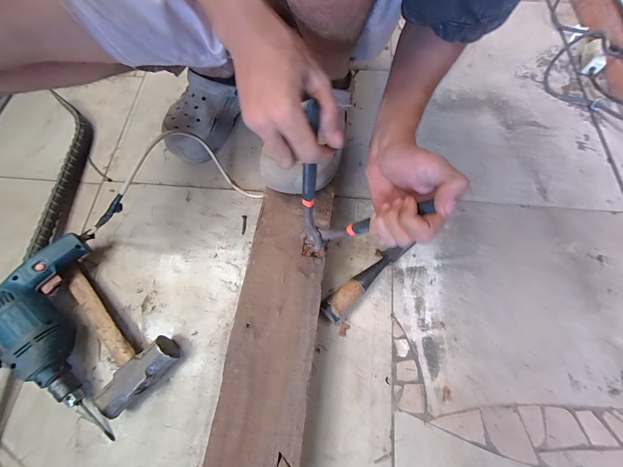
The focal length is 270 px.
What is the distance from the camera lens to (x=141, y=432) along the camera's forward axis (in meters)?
0.42

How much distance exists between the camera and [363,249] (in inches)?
19.96

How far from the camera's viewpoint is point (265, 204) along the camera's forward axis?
1.475 ft

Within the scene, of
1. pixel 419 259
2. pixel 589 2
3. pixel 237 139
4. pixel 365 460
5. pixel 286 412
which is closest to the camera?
pixel 286 412

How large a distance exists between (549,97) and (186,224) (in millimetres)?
838

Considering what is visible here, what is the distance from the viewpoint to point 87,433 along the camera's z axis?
42.5 cm

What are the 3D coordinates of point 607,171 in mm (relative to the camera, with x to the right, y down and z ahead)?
(599, -126, 554)

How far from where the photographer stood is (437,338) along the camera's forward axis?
45.1 centimetres

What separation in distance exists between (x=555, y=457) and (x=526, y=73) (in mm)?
760

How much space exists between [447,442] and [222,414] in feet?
1.07

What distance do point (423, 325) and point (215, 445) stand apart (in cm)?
34.5

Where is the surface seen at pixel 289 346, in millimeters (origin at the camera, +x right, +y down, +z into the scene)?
(-31, 157, 379)

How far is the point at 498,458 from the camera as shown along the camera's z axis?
39.5cm

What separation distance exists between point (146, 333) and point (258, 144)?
1.377ft

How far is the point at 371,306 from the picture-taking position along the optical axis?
472mm

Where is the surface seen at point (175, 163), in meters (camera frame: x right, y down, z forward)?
(-0.292, -0.149, 0.588)

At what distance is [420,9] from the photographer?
0.881 ft

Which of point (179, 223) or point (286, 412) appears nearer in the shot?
point (286, 412)

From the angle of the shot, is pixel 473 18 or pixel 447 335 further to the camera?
pixel 447 335

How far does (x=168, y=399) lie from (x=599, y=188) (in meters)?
0.88

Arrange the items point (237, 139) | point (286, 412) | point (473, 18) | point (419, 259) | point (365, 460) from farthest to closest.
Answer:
point (237, 139), point (419, 259), point (365, 460), point (286, 412), point (473, 18)

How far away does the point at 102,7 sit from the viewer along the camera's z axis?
1.025 ft

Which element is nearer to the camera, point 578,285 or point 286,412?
point 286,412
